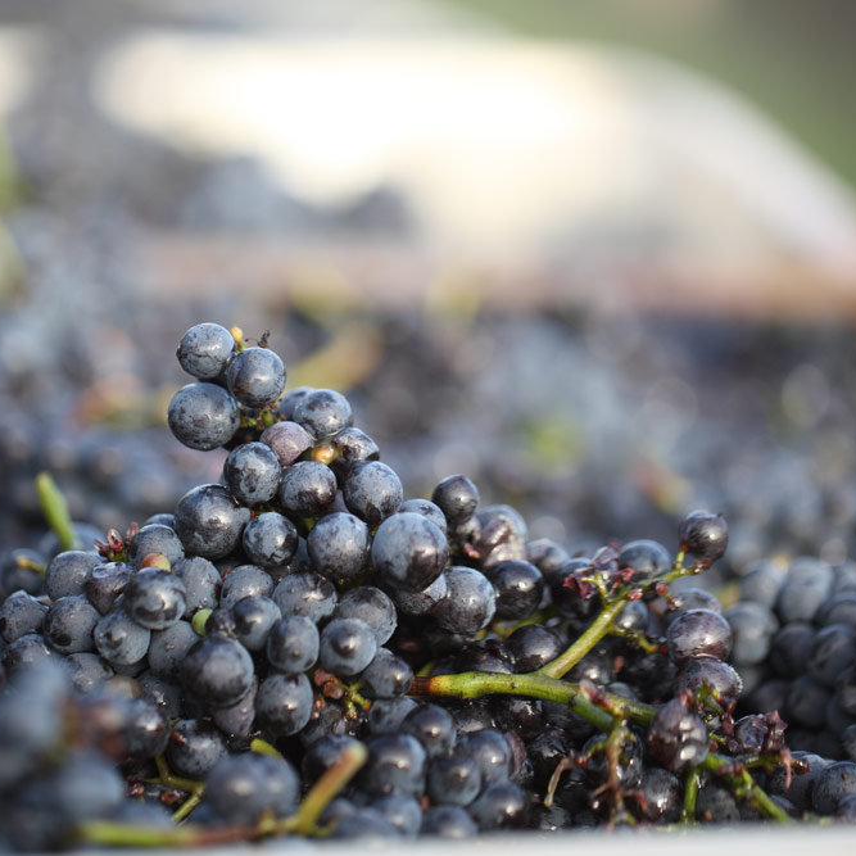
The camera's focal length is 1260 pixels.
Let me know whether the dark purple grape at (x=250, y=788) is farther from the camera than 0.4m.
no
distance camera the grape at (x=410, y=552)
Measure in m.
0.215
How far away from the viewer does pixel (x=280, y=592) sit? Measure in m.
0.222
